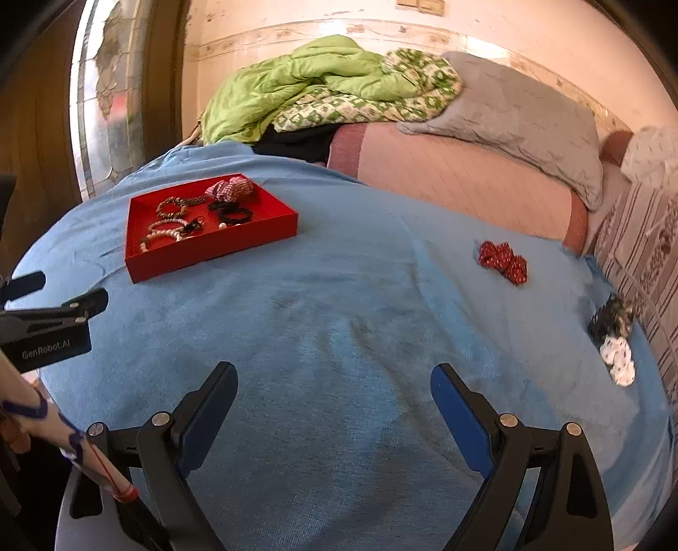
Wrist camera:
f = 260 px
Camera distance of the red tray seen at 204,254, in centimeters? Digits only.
28.9
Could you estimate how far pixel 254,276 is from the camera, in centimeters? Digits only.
28.1
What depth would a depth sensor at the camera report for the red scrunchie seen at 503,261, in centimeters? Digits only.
33.4
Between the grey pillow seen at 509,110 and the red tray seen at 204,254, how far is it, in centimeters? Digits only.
79.5
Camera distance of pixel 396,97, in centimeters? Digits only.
53.0
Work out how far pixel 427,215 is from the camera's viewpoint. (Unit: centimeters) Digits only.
50.1
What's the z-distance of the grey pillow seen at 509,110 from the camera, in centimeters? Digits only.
45.3
